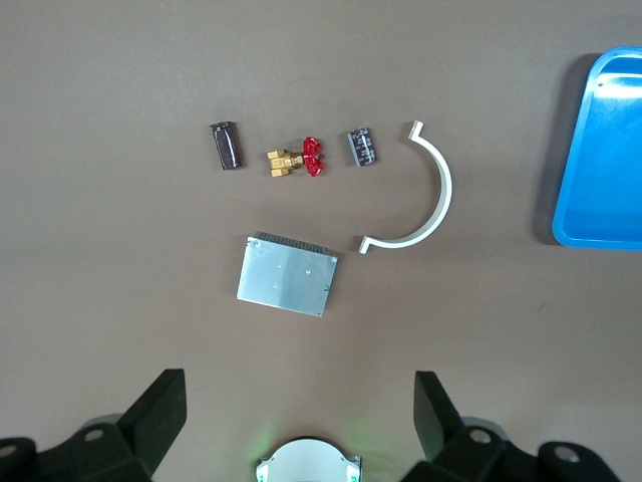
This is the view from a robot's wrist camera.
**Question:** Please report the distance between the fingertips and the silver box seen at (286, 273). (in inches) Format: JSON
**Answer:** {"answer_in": 16}

